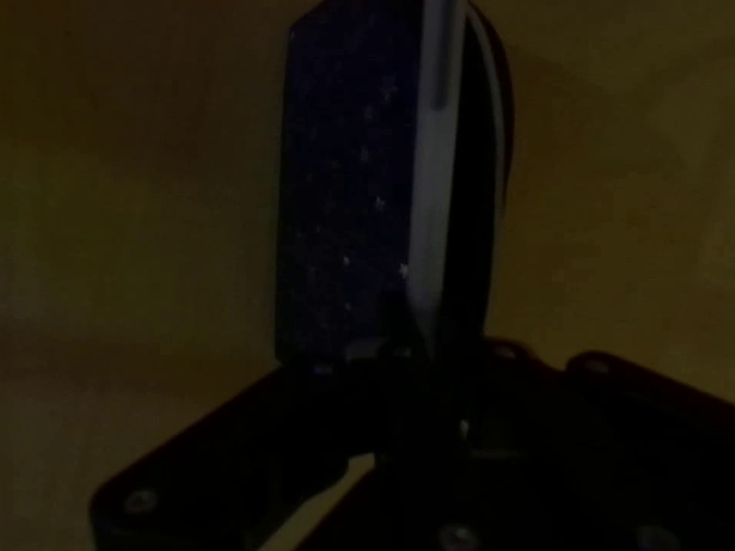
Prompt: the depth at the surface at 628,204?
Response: 0.358 metres

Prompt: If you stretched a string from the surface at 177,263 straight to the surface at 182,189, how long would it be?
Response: 0.038 metres

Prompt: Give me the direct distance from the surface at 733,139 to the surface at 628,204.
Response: 0.080 metres

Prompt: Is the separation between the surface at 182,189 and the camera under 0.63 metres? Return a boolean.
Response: true

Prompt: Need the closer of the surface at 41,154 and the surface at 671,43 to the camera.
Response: the surface at 41,154

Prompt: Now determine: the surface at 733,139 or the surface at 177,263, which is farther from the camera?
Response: the surface at 733,139

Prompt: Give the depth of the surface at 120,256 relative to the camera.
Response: 0.264 metres

